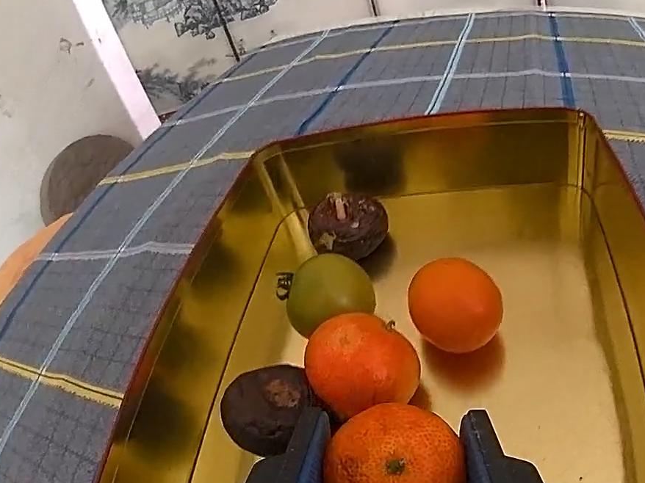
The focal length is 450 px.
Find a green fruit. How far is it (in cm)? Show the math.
Location: (330, 285)
Edges: (286, 305), (367, 275)
Size in the image = √((367 − 286)² + (305 − 275)²) = 86 px
Physical size ≈ 3.4 cm
Depth = focal length × physical size ÷ size in the image = 450 × 3.4 ÷ 86 = 17.8 cm
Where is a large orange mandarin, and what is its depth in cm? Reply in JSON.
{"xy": [395, 480], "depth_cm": 9.4}
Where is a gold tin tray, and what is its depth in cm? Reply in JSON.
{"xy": [587, 381], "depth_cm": 15.8}
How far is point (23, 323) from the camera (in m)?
0.270
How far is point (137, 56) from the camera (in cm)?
129.5
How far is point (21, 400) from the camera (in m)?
0.216
